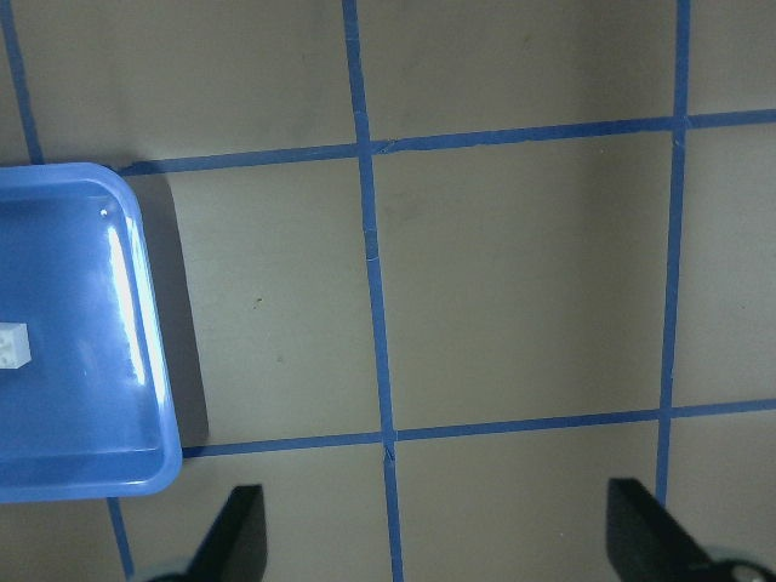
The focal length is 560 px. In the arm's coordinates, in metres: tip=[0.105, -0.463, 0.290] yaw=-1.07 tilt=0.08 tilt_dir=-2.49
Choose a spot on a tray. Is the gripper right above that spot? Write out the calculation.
Tray: pixel (73, 364)
Spot straight below the gripper: (401, 294)
Error right in the picture ≈ -0.270 m
Error up in the picture ≈ -0.052 m
Picture right, in the arm's axes = (cos(yaw), sin(yaw)) = (cos(-1.07), sin(-1.07)) = (0.480, -0.877)
Picture up, in the arm's axes = (-sin(yaw), cos(yaw)) = (0.877, 0.480)
Move = error right * picture right + error up * picture up = -0.270 * (0.480, -0.877) + (-0.052) * (0.877, 0.480) = (-0.175, 0.212) m
Target = tip + move = (0.105, -0.463) + (-0.175, 0.212) = (-0.070, -0.251) m
Distance to move = sqrt((-0.175)^2 + 0.212^2) = 0.275 m
Lined up (within 0.02 m)? 0.275 >= 0.02, so no
